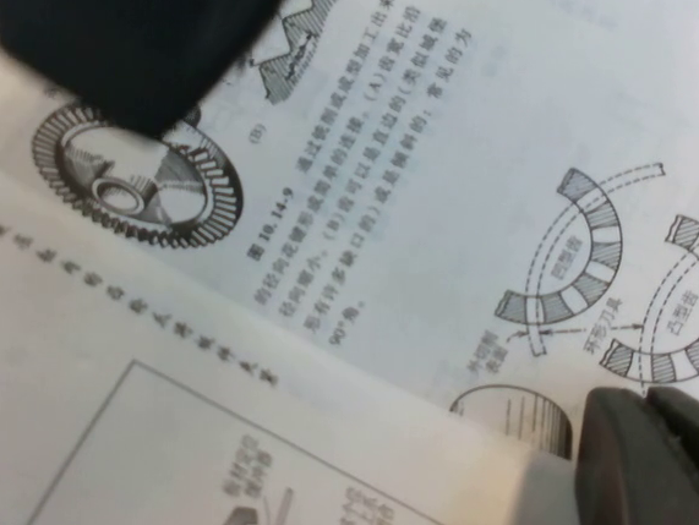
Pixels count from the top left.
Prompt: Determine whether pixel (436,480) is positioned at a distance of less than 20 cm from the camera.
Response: Yes

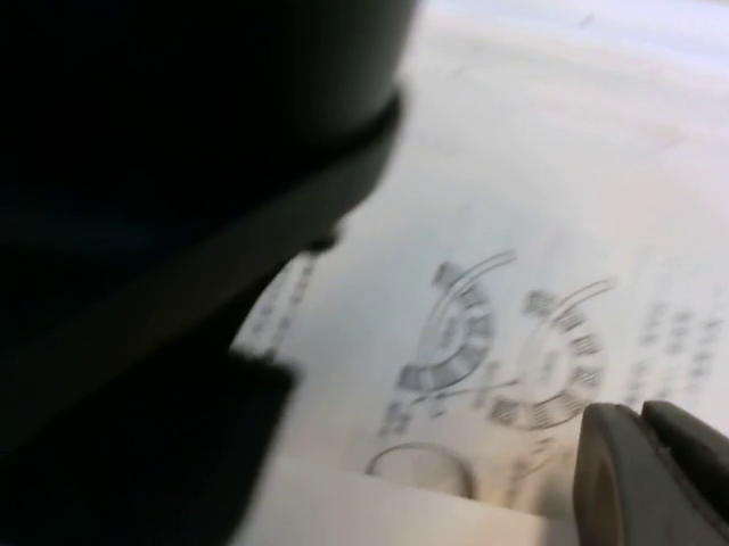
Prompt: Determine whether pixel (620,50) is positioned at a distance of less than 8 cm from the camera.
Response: No

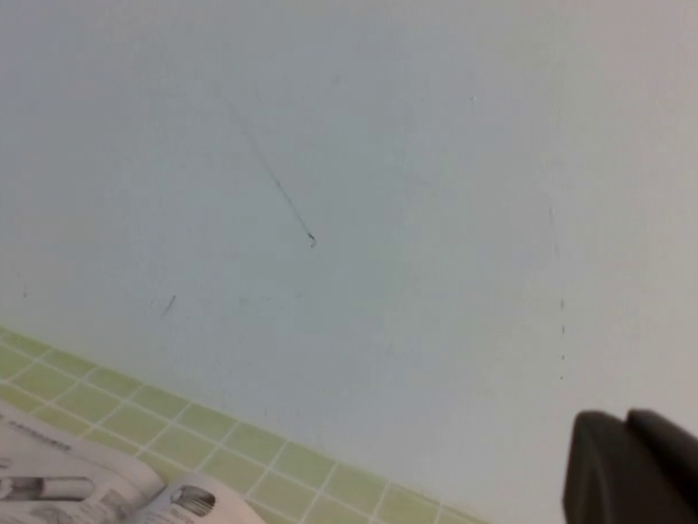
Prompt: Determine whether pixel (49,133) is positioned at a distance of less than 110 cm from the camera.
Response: Yes

